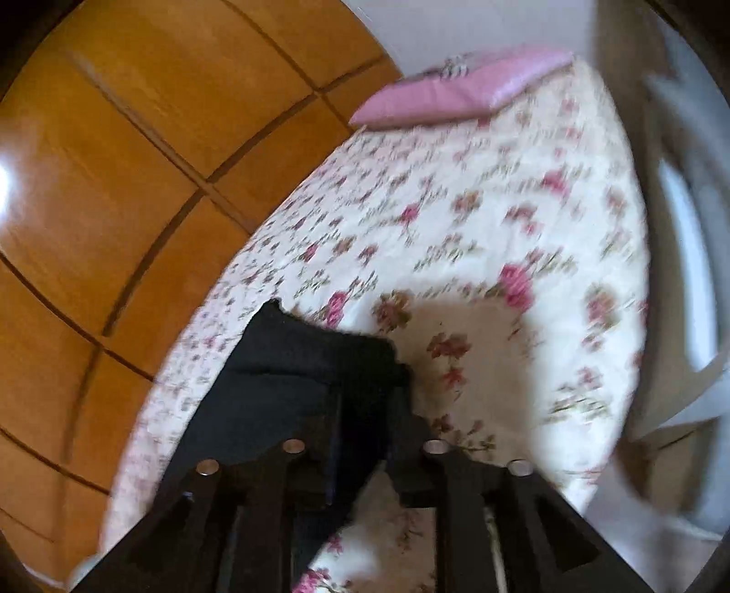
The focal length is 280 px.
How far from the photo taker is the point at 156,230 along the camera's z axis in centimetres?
41.4

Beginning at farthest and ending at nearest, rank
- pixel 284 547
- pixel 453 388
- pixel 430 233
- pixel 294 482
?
pixel 430 233, pixel 453 388, pixel 294 482, pixel 284 547

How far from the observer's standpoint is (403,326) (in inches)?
6.27

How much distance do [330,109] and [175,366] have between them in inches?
27.03

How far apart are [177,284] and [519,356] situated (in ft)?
1.88

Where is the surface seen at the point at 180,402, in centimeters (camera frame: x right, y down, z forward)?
(-24.0, 11.2, 30.2)

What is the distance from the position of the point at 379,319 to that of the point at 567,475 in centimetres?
13.6

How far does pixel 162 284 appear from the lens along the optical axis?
448mm

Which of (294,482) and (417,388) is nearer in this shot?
(294,482)

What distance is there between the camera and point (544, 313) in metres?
0.12

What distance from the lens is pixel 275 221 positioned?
46.9 centimetres

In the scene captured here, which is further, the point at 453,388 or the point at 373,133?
the point at 373,133

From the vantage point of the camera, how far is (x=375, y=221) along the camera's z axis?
0.26 m

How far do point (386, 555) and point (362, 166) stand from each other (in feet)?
1.51

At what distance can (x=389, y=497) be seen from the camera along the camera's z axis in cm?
11.0

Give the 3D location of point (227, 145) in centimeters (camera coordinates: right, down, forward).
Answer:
(-28.2, -36.1, 45.5)

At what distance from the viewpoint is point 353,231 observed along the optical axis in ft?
0.89

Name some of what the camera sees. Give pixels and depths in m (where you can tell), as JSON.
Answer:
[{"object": "floral bedspread", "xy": [479, 219], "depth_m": 0.172}, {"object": "pink pillow", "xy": [456, 91], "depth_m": 0.268}, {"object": "black pants", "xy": [292, 365]}]
